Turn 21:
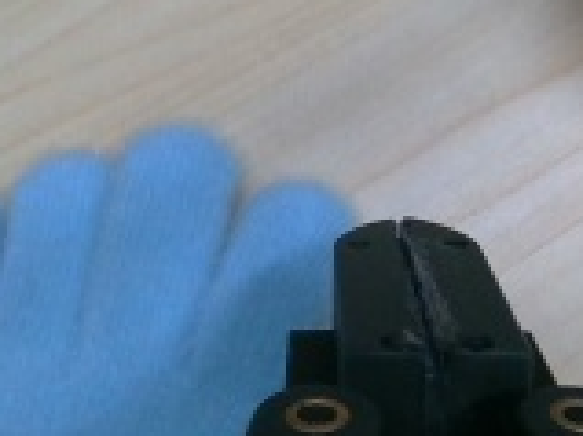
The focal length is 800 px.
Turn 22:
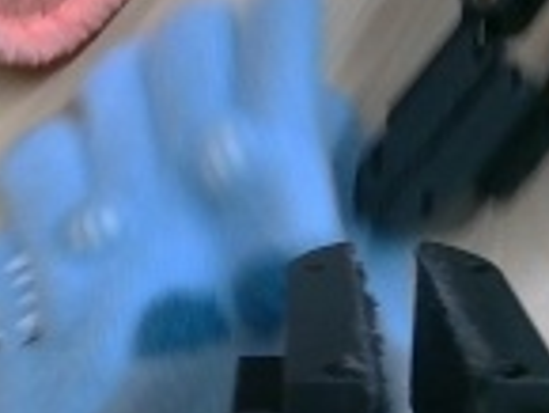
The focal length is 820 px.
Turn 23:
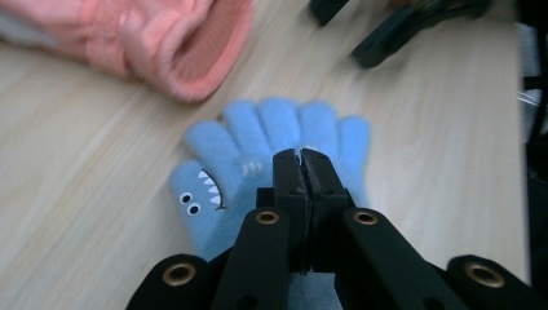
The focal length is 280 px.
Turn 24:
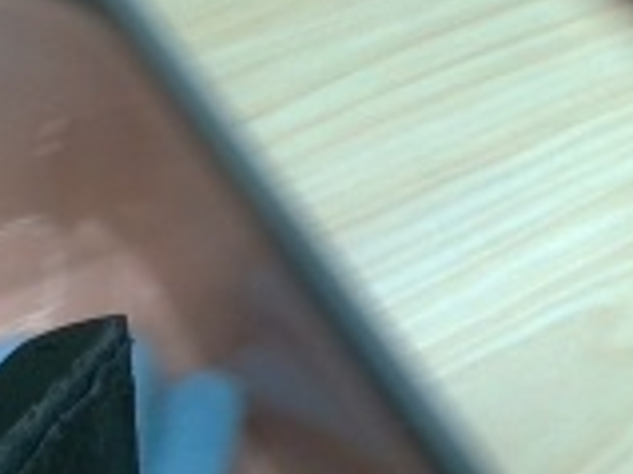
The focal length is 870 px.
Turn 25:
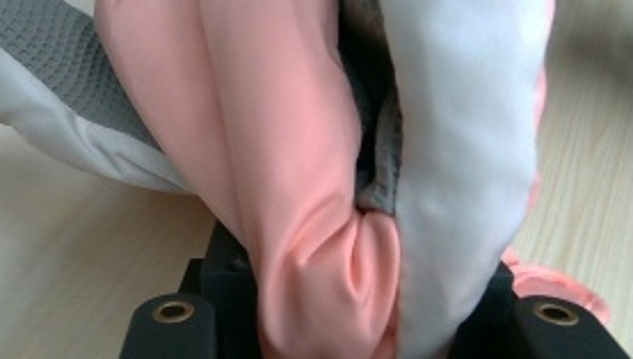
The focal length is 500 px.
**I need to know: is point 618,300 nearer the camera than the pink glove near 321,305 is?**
No.

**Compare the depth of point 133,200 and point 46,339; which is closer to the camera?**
Point 46,339.

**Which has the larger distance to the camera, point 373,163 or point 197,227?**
Point 197,227.

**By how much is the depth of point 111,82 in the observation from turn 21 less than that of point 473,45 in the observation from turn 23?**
70mm.

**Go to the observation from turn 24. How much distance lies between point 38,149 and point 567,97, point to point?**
169mm.

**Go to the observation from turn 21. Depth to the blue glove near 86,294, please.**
134mm.

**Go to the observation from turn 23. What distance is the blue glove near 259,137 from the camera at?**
136mm.

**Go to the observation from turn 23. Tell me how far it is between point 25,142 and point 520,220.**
265mm.

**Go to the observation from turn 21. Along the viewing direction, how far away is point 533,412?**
70mm.

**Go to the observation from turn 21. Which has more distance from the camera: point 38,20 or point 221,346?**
Point 38,20.

